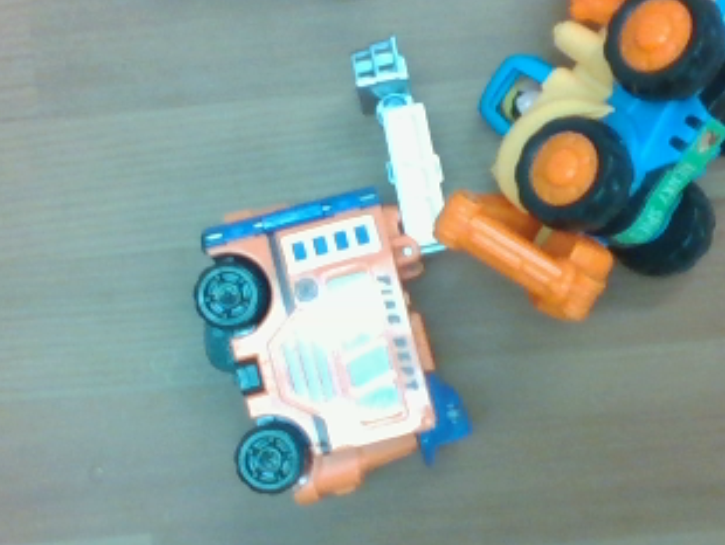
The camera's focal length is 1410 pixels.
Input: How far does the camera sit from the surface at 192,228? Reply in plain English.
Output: The surface at 192,228 is at a depth of 44 cm.
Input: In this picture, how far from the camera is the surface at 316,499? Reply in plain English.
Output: The z-distance from the camera to the surface at 316,499 is 40 cm.
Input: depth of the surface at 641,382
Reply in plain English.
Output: Seen from the camera, the surface at 641,382 lies at a depth of 43 cm.
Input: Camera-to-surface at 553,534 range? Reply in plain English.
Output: By my estimate, the surface at 553,534 is 43 cm from the camera.
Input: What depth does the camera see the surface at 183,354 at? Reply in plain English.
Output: The surface at 183,354 is at a depth of 44 cm.
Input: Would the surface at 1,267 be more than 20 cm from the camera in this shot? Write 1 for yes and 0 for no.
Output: 1
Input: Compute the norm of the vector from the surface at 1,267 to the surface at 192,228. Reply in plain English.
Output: distance from the surface at 1,267 to the surface at 192,228 is roughly 6 cm
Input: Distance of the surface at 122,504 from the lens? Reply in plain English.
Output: Looking through the camera, the surface at 122,504 is about 43 cm away.
